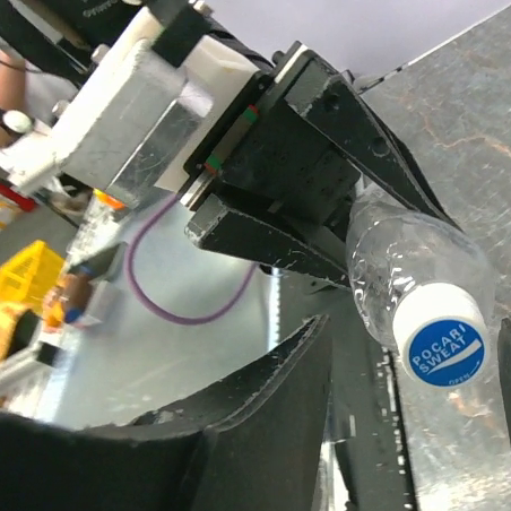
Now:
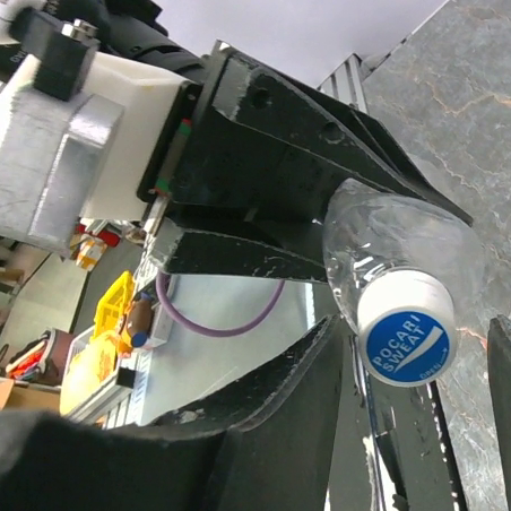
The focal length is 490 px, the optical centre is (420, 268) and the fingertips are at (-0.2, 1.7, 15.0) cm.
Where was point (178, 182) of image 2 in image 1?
[231, 163]
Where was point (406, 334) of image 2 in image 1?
[450, 340]
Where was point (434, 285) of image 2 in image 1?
[472, 301]
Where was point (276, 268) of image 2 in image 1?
[296, 262]
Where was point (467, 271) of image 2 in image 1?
[490, 295]
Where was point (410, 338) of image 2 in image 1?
[452, 345]
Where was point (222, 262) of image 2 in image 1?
[250, 247]
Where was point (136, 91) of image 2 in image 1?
[218, 70]
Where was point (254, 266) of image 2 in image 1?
[277, 256]
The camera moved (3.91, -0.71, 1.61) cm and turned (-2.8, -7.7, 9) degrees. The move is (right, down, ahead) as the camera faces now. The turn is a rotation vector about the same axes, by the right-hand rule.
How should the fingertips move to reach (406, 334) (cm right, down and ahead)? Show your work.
Match in image 1: (450, 340)
Lens distortion: small
With the camera's turn undone = (450, 340) rotated by (2.8, 7.7, -9) degrees = (526, 306)
Disparity in x = 526 - 406 = 120 px
Pixels from centre = 526 - 420 = 106 px
Depth = (focal length * move right - pixels from centre * move ahead) / disparity = (490 * 3.91 - 106 * 1.61) / 120 = (1915.9 - 170.66) / 120 = 1745.24 / 120 = 14.5 cm
Right of the camera = (x - centre x) * depth / focal length = (406 - 420) * 14.5 / 490 = -0.4 cm
Down from the camera = (y - centre y) * depth / focal length = (334 - 268) * 14.5 / 490 = 2.0 cm
From the fingertips = (right, down, depth) - fingertips = (-0.4, 2.0, 14.5) - (-0.2, 1.7, 15.0) = (-0.2, 0.3, -0.5) cm
Would the fingertips close on that exact spot? yes
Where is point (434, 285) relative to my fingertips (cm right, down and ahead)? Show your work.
Match in image 1: (472, 301)
Lens distortion: small
With the camera's turn undone = (472, 301) rotated by (2.8, 7.7, -9) degrees = (542, 264)
Disparity in x = 542 - 434 = 108 px
Pixels from centre = 542 - 420 = 122 px
Depth = (focal length * move right - pixels from centre * move ahead) / disparity = (490 * 3.91 - 122 * 1.61) / 108 = (1915.9 - 196.42) / 108 = 1719.48 / 108 = 15.9 cm
Right of the camera = (x - centre x) * depth / focal length = (434 - 420) * 15.9 / 490 = 0.5 cm
Down from the camera = (y - centre y) * depth / focal length = (285 - 268) * 15.9 / 490 = 0.6 cm
From the fingertips = (right, down, depth) - fingertips = (0.5, 0.6, 15.9) - (-0.2, 1.7, 15.0) = (0.7, -1.1, 0.9) cm
Would the fingertips close on that exact spot? maybe
